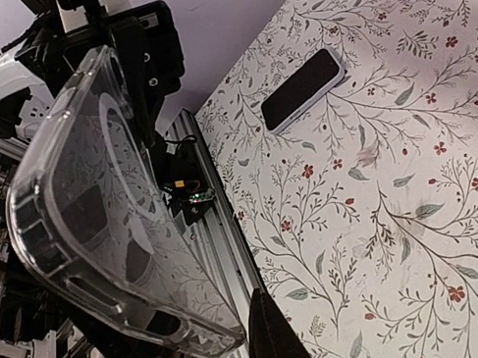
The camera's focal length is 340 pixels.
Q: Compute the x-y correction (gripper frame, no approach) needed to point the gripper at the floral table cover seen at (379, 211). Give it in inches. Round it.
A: right: 7 inches, down: 5 inches
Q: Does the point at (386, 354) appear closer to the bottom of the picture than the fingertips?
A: yes
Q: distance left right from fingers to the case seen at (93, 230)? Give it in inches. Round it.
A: left: 1 inch
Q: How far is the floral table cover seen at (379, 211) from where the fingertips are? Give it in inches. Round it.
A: 11 inches
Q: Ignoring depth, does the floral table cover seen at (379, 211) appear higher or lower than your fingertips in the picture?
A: higher
